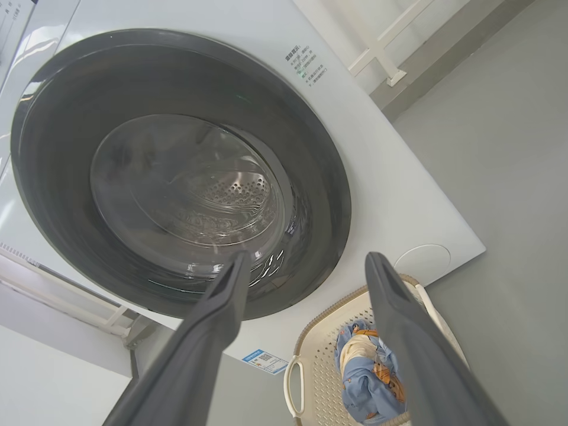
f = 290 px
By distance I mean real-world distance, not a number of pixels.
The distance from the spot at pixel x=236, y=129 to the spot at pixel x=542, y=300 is 0.533 m.
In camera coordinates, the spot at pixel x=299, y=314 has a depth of 0.608 m.
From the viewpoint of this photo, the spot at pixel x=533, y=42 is 0.823 m away.
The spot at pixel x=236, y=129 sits 0.388 m from the camera.
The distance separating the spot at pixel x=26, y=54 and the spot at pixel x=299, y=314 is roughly 0.589 m.
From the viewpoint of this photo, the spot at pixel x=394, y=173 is 0.438 m away.
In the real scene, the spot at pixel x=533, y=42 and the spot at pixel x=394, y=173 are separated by 0.816 m, point to point.
